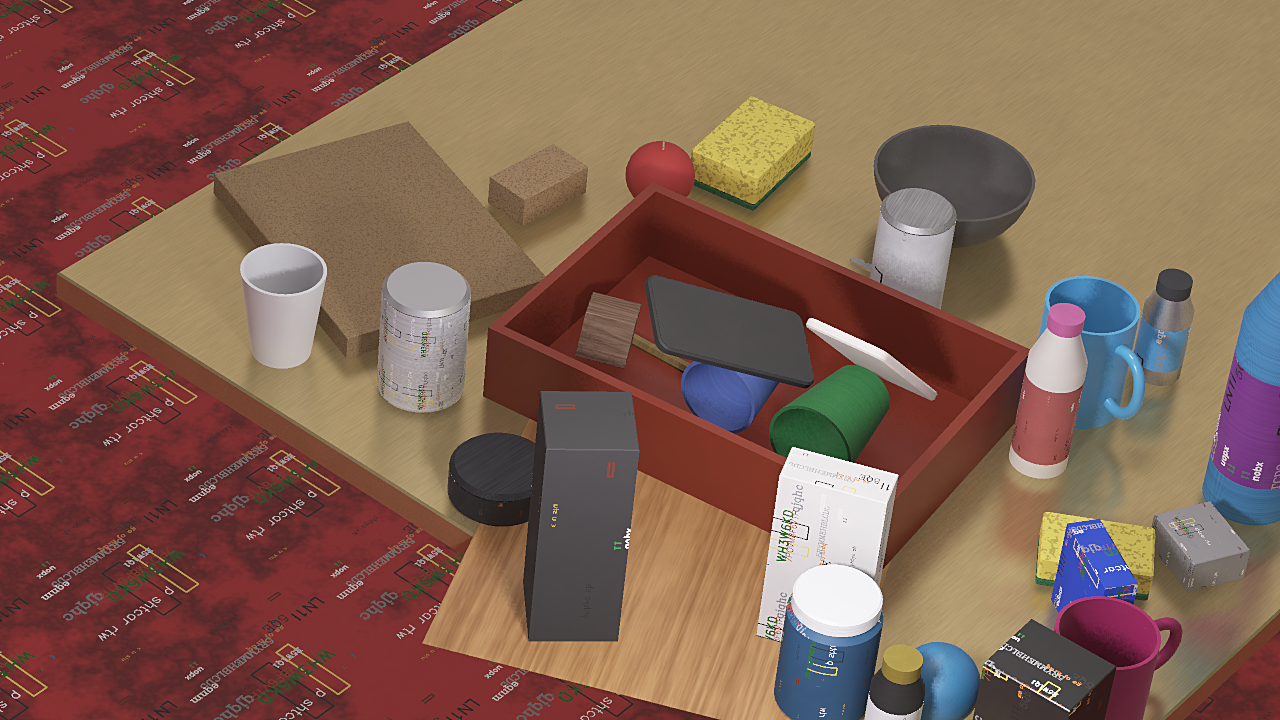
Query: The phone at 871,358 is how far from the cup at 282,302? (in meters)
Result: 0.50
Query: Which one is less deep in the scene, the cup at 282,302 or pixel 442,554?
Result: cup at 282,302
Query: How far does the camera sit from pixel 856,542? (in meters)
Result: 2.87
Query: Work out how far the phone at 871,358 is from the camera's viewpoint. (in meters)
Result: 3.01
Query: Find the distance between the bottle at 897,686 and the camera. (in meters)
Result: 2.81
Query: depth of pixel 1049,367
(in meters)
Result: 3.07
Query: Could you estimate how far pixel 886,348 is from the camera? (in meters)
Result: 3.23
